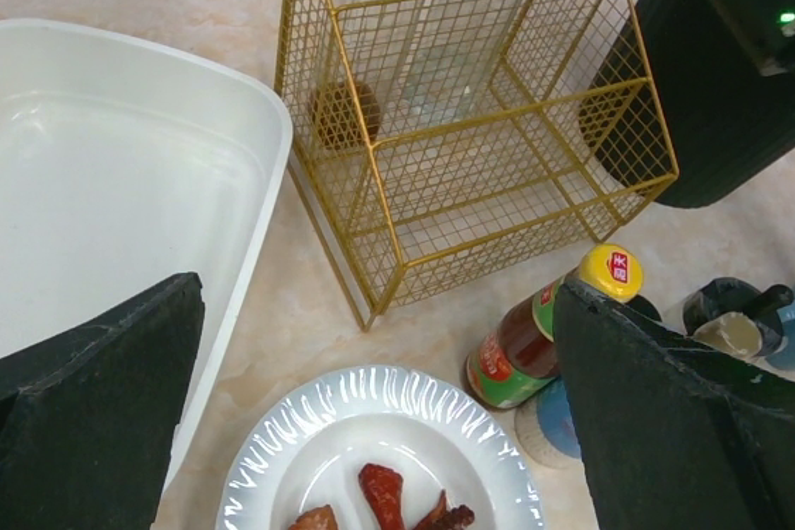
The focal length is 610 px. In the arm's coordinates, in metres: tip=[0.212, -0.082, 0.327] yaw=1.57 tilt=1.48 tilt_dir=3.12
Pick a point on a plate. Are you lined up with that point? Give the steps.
Plate: pixel (372, 414)
Going straight down, the gripper lands at: (284, 505)
Error right in the picture ~ 0.055 m
Error up in the picture ~ 0.058 m
Picture right, in the arm's axes = (cos(yaw), sin(yaw)) = (cos(1.57), sin(1.57)) = (0.001, 1.000)
Picture up, in the arm's axes = (-sin(yaw), cos(yaw)) = (-1.000, 0.001)
Move = error right * picture right + error up * picture up = 0.055 * (0.001, 1.000) + 0.058 * (-1.000, 0.001) = (-0.058, 0.055) m
Goal = tip + move = (0.212, -0.082) + (-0.058, 0.055) = (0.154, -0.027) m
Length of the move = sqrt((-0.058)**2 + 0.055**2) = 0.080 m
Lined up (within 0.02 m)? 0.080 >= 0.02, so no
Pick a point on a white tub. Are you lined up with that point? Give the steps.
White tub: pixel (60, 174)
Going straight down, the gripper lands at: (284, 505)
Error right in the picture ~ -0.205 m
Error up in the picture ~ 0.246 m
Picture right, in the arm's axes = (cos(yaw), sin(yaw)) = (cos(1.57), sin(1.57)) = (0.001, 1.000)
Picture up, in the arm's axes = (-sin(yaw), cos(yaw)) = (-1.000, 0.001)
Move = error right * picture right + error up * picture up = -0.205 * (0.001, 1.000) + 0.246 * (-1.000, 0.001) = (-0.246, -0.205) m
Goal = tip + move = (0.212, -0.082) + (-0.246, -0.205) = (-0.034, -0.287) m
Length of the move = sqrt((-0.246)**2 + (-0.205)**2) = 0.320 m
Lined up (within 0.02 m)? 0.320 >= 0.02, so no
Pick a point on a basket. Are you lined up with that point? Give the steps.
Basket: pixel (442, 198)
Going straight down, the gripper lands at: (284, 505)
Error right in the picture ~ 0.127 m
Error up in the picture ~ 0.271 m
Picture right, in the arm's axes = (cos(yaw), sin(yaw)) = (cos(1.57), sin(1.57)) = (0.001, 1.000)
Picture up, in the arm's axes = (-sin(yaw), cos(yaw)) = (-1.000, 0.001)
Move = error right * picture right + error up * picture up = 0.127 * (0.001, 1.000) + 0.271 * (-1.000, 0.001) = (-0.271, 0.127) m
Goal = tip + move = (0.212, -0.082) + (-0.271, 0.127) = (-0.059, 0.045) m
Length of the move = sqrt((-0.271)**2 + 0.127**2) = 0.299 m
Lined up (within 0.02 m)? 0.299 >= 0.02, so no
